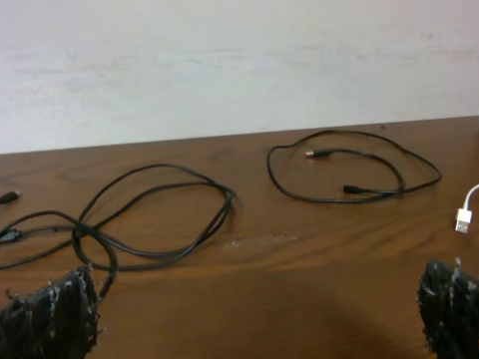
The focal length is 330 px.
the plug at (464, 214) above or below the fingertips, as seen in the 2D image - Above
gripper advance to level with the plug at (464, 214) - 9.5 inches
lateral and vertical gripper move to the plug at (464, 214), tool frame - Right: 9.4 inches, down: 4.6 inches
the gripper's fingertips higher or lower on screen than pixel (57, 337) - Higher
